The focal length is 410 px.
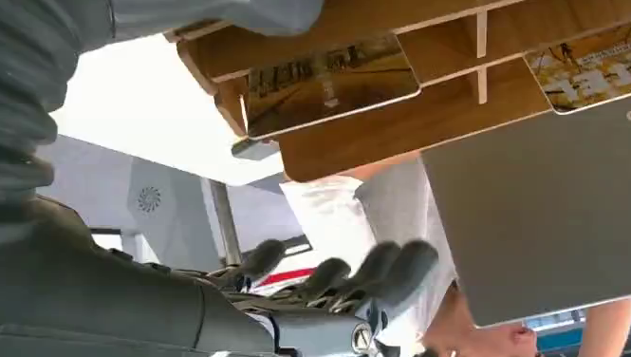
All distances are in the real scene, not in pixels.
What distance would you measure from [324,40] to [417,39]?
49mm

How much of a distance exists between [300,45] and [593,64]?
4.44 inches

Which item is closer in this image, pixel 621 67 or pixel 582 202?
pixel 621 67

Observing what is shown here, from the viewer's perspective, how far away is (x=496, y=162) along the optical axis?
34.2cm

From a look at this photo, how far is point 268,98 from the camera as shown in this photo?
0.149 metres

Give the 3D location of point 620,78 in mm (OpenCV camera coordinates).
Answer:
(112, -37, 147)

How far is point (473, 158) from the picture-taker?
13.95 inches

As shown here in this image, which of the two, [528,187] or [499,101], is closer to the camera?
[499,101]

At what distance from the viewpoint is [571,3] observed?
16.8 centimetres

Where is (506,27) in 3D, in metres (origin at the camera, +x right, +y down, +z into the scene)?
(0.081, -0.064, 0.173)

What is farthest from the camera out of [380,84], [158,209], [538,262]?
[158,209]

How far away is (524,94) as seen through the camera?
195 millimetres

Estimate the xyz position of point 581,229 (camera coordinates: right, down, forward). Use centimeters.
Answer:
(19.2, 3.7, 28.5)

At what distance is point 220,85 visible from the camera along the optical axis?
6.72 inches

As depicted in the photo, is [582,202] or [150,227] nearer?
[582,202]

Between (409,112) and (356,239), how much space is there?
445mm

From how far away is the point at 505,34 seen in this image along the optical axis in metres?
0.172

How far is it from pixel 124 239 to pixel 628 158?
3.465 metres

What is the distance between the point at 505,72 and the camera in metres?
0.201

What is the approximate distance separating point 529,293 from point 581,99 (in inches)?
6.88

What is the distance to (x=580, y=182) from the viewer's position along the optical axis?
303 millimetres

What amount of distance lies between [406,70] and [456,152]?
9.47 inches

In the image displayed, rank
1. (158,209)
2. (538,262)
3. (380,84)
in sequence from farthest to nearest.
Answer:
(158,209)
(538,262)
(380,84)
